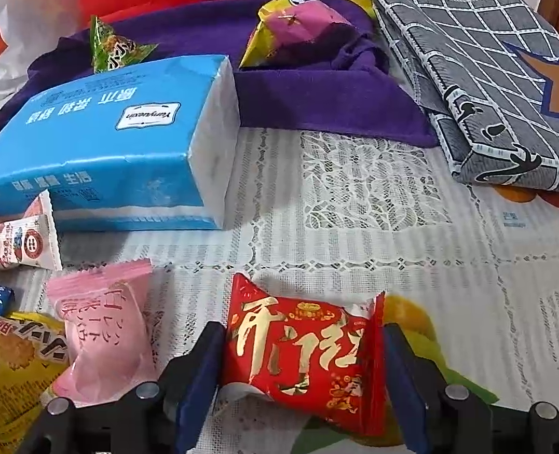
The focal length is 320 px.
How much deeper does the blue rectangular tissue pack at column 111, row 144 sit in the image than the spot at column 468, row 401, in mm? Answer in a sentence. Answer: That's about 55 millimetres.
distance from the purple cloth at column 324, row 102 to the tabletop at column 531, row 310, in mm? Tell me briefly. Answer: Just about 165 millimetres.
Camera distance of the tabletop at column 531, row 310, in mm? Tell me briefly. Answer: Somewhere near 119 millimetres.
